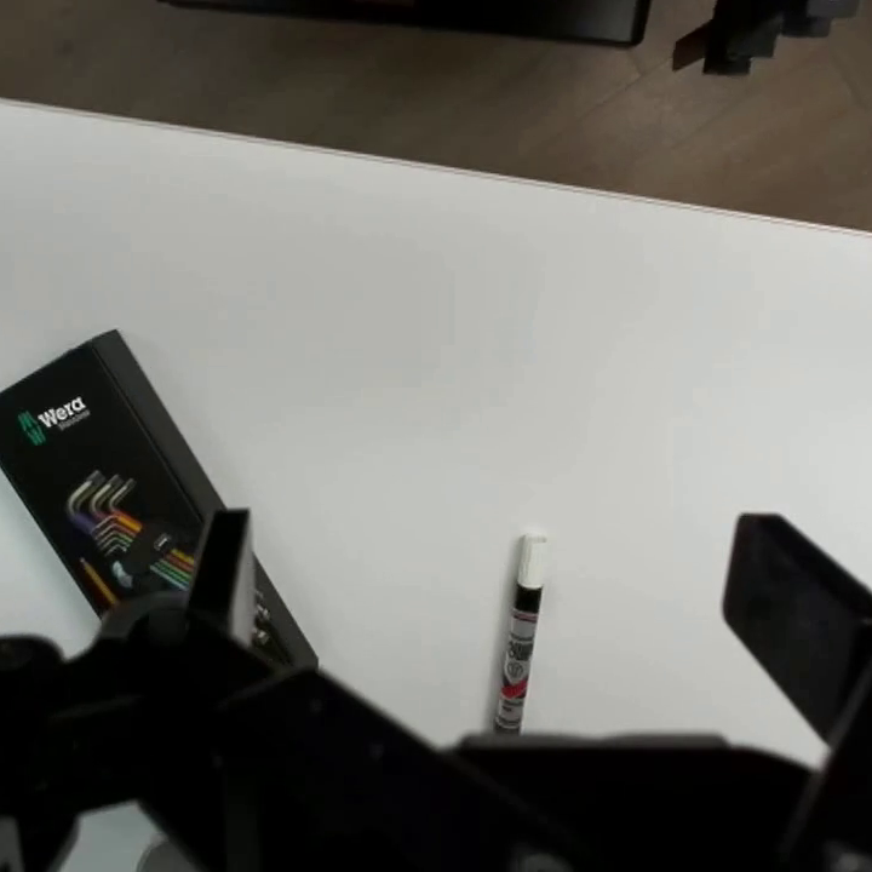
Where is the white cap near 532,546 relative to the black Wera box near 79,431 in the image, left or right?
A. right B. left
A.
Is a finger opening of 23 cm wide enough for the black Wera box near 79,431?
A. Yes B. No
A.
